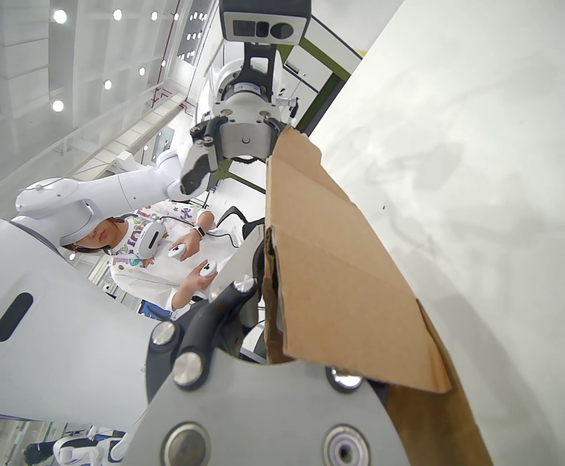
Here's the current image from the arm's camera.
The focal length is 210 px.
How far would I have to move to get from the spot at pixel (476, 403) to the spot at pixel (265, 154) in a straight line (centimetres)? No need to be exact. Just the number. 27
For this image, determine the depth of the spot at pixel (161, 194). [centimetres] No need to be exact. Just the number. 50
I want to know how far the spot at pixel (265, 154) is from the camera. [centimetres] No need to be exact. Just the number. 22
In the actual world, the spot at pixel (452, 221) is how far from the spot at pixel (477, 361) (centimetres)? No need to be exact. Just the number. 12
Distance, the spot at pixel (161, 194) to the spot at pixel (440, 326) (centimetres)? No need to be exact. Just the number. 56
From the camera, how far is the spot at pixel (440, 326) (centimetres)? No need to be exact. Just the number. 17
Checking: how far is the spot at pixel (477, 361) from my camera right now (centimetres)? No need to be exact. Just the number. 14
Tell me if the spot at pixel (476, 403) is beyond 30 cm from the camera. (yes/no) no
